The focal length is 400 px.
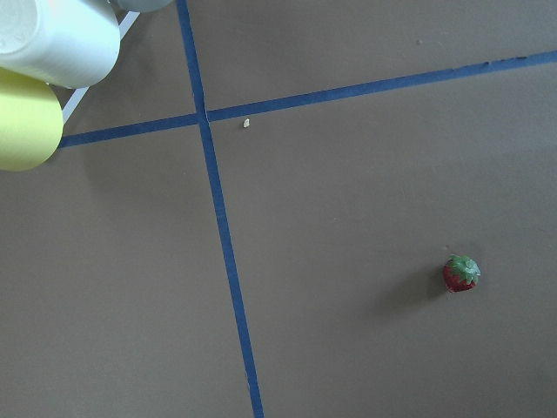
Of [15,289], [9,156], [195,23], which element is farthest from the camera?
[15,289]

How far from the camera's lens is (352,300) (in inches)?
15.38

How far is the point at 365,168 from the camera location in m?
0.377

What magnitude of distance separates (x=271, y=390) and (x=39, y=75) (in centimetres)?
33.3

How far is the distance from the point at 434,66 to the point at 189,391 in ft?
1.269

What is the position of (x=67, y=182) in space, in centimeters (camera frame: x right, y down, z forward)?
(-19.7, -2.7, 37.8)

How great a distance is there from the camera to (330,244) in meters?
0.385

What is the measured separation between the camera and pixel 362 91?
0.370 meters

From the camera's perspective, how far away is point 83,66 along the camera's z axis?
262 millimetres

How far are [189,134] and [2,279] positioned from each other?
0.750 feet

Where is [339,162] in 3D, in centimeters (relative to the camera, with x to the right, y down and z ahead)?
(5.7, -4.6, 37.7)

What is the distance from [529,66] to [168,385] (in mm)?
455

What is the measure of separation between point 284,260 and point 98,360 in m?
0.207

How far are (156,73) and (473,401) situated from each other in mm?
439

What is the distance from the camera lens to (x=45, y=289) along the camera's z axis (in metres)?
0.388

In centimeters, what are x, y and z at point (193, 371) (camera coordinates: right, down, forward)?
(-8.4, 15.7, 39.8)

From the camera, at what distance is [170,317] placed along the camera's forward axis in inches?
15.43

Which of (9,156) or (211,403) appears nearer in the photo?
(9,156)

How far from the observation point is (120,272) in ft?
1.269

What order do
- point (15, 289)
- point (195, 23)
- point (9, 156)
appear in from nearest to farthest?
point (9, 156) → point (195, 23) → point (15, 289)

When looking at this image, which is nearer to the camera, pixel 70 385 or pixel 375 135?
pixel 375 135

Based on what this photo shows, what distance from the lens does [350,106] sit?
0.371m
